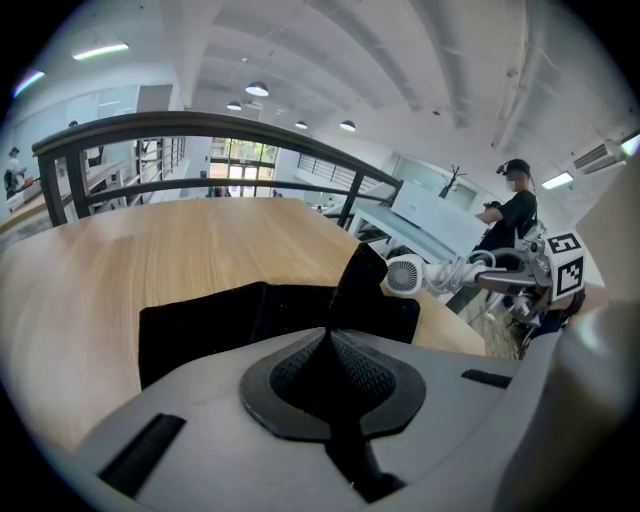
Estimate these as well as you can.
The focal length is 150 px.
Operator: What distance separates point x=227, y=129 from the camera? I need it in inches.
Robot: 14.5 in
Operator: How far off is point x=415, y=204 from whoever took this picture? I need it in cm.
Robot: 92.2 cm
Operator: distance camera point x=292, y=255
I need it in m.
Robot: 0.295 m
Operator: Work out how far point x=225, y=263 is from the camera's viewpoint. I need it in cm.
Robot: 22.3 cm
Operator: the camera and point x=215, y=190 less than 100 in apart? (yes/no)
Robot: no
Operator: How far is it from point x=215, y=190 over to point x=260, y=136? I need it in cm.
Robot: 647.5 cm
